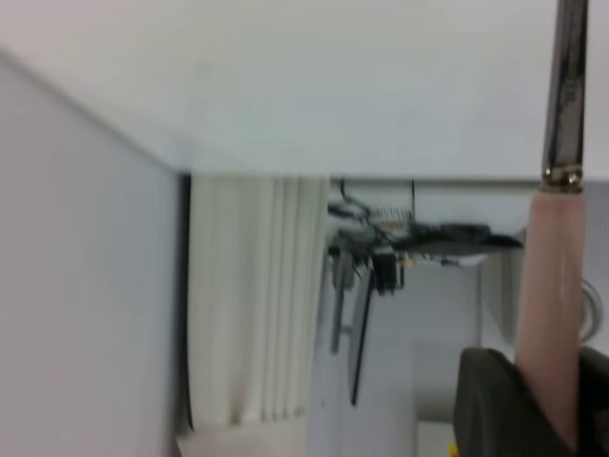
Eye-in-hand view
Relative to the camera, the spot at pixel (428, 268) sits at a depth of 8 ft.
Measured from the camera, the farther of the spot at pixel (325, 87) and the spot at pixel (343, 319) is the spot at pixel (343, 319).
From the viewpoint of this photo, the spot at pixel (437, 247) is 6 ft away.
